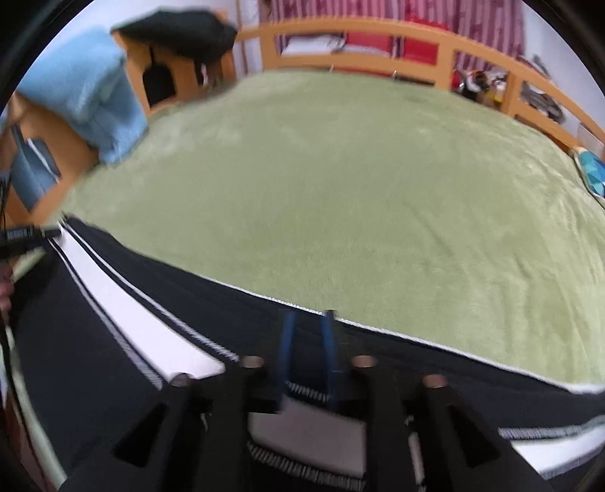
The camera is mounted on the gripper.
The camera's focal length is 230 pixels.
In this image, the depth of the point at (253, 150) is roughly 11.8 in.
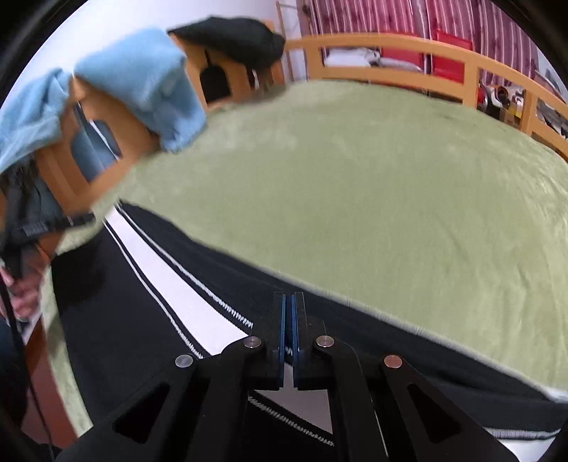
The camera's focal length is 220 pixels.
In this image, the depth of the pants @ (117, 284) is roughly 8.3 in.
